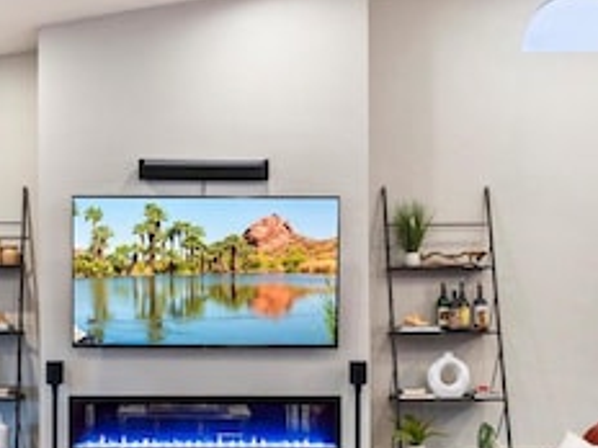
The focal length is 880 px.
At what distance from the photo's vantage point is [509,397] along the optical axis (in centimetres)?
645

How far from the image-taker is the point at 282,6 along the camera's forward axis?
6101 millimetres

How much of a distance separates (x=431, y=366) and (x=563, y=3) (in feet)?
9.52

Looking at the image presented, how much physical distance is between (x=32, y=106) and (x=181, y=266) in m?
1.65

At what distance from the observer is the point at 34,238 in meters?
5.99

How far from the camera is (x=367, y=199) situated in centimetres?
607

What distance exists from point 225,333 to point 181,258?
0.57 meters

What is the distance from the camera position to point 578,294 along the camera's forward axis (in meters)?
6.64

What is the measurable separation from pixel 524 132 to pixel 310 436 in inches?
107

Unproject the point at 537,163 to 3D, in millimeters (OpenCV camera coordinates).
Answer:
(1693, -412, 6712)

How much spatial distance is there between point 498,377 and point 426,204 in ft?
4.42

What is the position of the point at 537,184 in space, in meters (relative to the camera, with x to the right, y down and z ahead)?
(1.69, -0.26, 6.69)

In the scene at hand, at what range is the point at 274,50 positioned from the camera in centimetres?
606

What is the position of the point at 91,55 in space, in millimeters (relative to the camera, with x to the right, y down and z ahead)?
(-1402, -1121, 5876)

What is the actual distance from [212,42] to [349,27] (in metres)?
0.92

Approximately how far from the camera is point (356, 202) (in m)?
6.01

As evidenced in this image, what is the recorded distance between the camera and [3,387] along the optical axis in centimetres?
594

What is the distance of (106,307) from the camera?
18.5 feet
